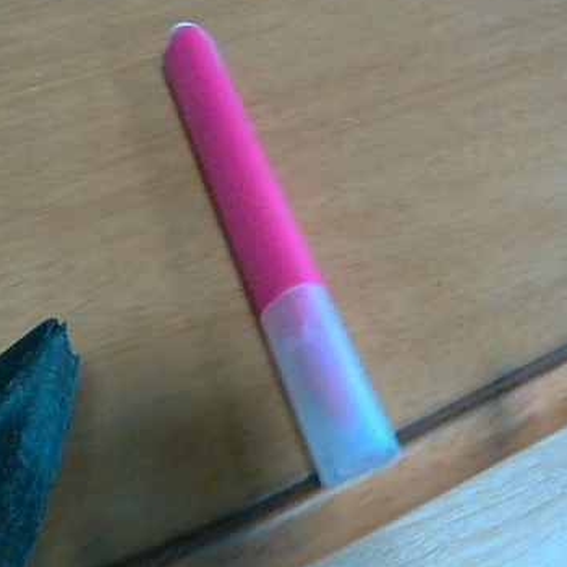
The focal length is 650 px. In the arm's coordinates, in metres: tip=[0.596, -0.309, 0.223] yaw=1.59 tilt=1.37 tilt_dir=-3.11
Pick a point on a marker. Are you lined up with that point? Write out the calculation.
Marker: pixel (342, 470)
Where the gripper would land if lowered straight down: (318, 430)
Offset right in the picture ≈ 0.004 m
Offset up in the picture ≈ -0.006 m
Picture right, in the arm's axes = (cos(yaw), sin(yaw)) = (cos(1.59), sin(1.59)) = (-0.019, 1.000)
Picture up, in the arm's axes = (-sin(yaw), cos(yaw)) = (-1.000, -0.019)
Move = offset right · picture right + offset up · picture up = 0.004 · (-0.019, 1.000) + (-0.006) · (-1.000, -0.019) = (0.006, 0.004) m
Goal = tip + move = (0.596, -0.309) + (0.006, 0.004) = (0.602, -0.305) m
Distance to move = √(0.006² + 0.004²) = 0.007 m
Lined up (within 0.02 m)? 0.007 < 0.02, so yes
